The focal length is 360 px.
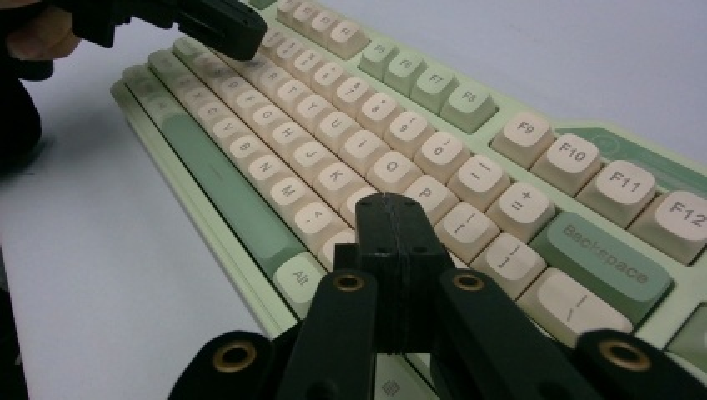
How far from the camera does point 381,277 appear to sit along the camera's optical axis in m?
0.071

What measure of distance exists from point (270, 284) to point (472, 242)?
2.96 inches

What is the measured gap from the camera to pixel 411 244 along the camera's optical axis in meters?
0.075

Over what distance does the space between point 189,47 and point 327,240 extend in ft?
0.586

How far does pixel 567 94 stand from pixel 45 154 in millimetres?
329

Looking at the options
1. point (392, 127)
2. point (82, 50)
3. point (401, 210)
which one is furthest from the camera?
point (82, 50)

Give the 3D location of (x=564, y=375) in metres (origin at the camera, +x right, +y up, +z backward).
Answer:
(0.027, -0.023, -0.046)

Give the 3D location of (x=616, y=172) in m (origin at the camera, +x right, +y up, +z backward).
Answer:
(0.089, 0.009, -0.122)

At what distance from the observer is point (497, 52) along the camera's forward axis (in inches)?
8.97

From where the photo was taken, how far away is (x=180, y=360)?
147mm

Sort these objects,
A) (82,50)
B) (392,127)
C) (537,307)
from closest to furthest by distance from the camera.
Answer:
(537,307)
(392,127)
(82,50)

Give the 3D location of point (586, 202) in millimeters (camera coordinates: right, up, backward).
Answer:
(82, -1, -126)

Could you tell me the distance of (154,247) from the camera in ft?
0.599

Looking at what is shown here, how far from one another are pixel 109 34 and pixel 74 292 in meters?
0.129

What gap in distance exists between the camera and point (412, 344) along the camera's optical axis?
0.242 feet

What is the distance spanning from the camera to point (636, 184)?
0.119m

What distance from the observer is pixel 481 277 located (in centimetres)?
6.9

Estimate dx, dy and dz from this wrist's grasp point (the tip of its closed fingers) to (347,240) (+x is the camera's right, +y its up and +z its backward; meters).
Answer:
(-0.011, -0.009, -0.023)

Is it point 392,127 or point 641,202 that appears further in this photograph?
point 392,127

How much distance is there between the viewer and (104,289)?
173 millimetres

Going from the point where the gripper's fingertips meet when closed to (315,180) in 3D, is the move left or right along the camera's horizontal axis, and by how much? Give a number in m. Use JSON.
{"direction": "left", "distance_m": 0.024}

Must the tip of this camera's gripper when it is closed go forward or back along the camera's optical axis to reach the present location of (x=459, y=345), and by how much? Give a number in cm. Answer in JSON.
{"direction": "back", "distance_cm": 5.5}

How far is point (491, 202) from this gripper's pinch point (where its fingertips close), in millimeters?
47

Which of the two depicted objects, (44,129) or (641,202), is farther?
(44,129)

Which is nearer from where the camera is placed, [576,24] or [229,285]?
[229,285]

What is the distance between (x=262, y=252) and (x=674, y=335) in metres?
0.134

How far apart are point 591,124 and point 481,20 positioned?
140 mm
